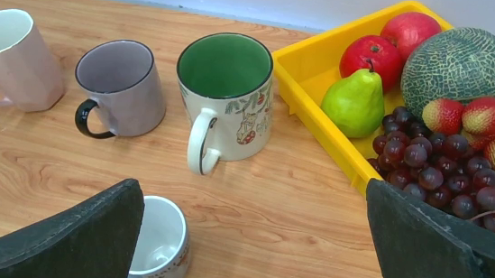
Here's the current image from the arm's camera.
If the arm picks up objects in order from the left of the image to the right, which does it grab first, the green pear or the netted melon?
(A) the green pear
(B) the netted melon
(A) the green pear
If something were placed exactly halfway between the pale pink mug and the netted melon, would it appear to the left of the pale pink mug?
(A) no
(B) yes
(A) no
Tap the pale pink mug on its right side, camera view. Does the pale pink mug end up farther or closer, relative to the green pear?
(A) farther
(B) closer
(A) farther
